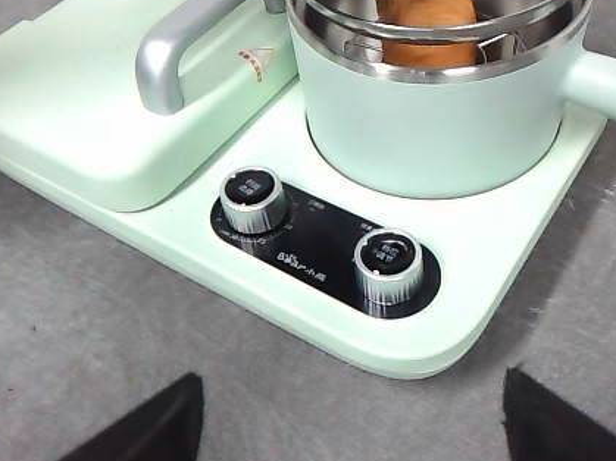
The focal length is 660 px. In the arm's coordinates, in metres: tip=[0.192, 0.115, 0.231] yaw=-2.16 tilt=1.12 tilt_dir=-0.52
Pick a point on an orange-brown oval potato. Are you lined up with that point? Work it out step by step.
Orange-brown oval potato: at (427, 8)
Spot straight below the gripper: below the picture
Offset right in the picture ≈ 0.028 m
Offset up in the picture ≈ 0.250 m
Picture right, in the arm's axes = (cos(yaw), sin(yaw)) = (cos(-2.16), sin(-2.16)) = (-0.556, -0.831)
Picture up, in the arm's axes = (-sin(yaw), cos(yaw)) = (0.831, -0.556)
Move = offset right × picture right + offset up × picture up = 0.028 × (-0.556, -0.831) + 0.250 × (0.831, -0.556) = (0.192, -0.162) m
New position = tip + move = (0.192, 0.115) + (0.192, -0.162) = (0.384, -0.047) m
Length of the move = √(0.192² + (-0.162)²) = 0.251 m
Lined up (within 0.02 m)? 0.251 ≥ 0.02, so no
